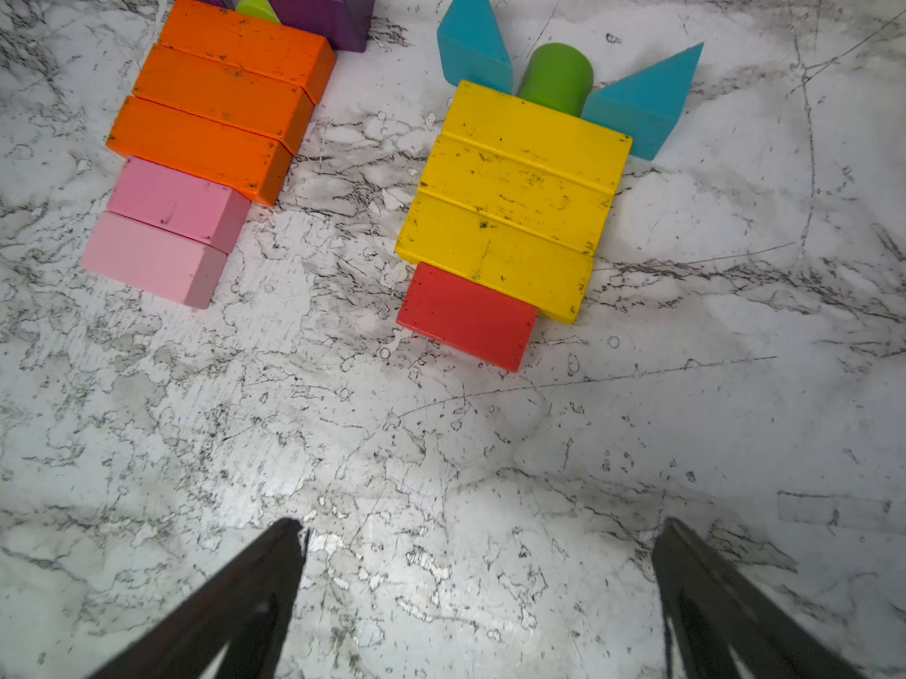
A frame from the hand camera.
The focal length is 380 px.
Is the width of the red block at (454, 309) too great for fingers that open to 10 millimeters? True or false?
True.

camera frame: the location of the rounded green stub at (556, 86) relative to the red block at (454, 309), as left/right, up/down, forward/back distances?
50 millimeters right; 105 millimeters up; 13 millimeters forward.

